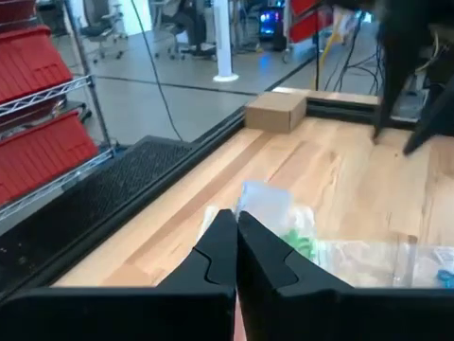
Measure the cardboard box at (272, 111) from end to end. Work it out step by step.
Physical span ≈ 13.2 cm
Endpoints: (245, 111), (303, 113)
Span in the image = √((303 − 245)² + (113 − 111)²) = 58 px
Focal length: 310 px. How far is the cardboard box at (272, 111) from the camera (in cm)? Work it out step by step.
Distance from the camera = focal length × physical span ÷ span in the image = 310 × 13.2 ÷ 58 = 70.6 cm
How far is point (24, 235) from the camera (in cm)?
68.0
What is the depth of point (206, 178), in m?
0.54
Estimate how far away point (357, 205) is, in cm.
44.4
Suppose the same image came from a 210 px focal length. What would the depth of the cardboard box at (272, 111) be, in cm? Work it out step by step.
Distance from the camera = focal length × physical span ÷ span in the image = 210 × 13.2 ÷ 58 = 47.8 cm
